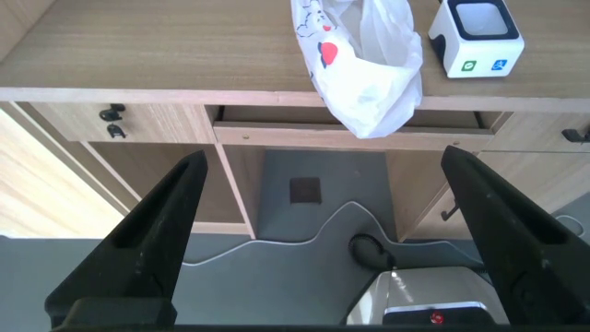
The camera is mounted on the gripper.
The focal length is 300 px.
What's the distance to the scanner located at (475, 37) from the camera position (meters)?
0.416 meters
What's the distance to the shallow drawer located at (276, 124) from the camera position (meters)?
0.533 meters
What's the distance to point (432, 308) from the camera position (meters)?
0.734 meters
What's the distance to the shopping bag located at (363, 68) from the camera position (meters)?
0.327 meters
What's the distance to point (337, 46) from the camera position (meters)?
0.333 meters
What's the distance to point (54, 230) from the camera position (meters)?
0.954 meters
